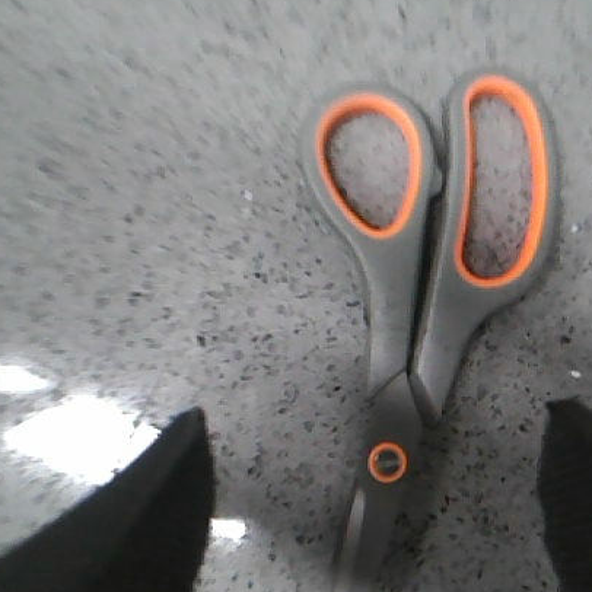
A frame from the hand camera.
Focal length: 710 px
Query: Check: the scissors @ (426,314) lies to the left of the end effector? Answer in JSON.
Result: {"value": false}
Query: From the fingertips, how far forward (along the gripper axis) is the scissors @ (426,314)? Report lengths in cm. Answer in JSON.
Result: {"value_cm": 8.8}
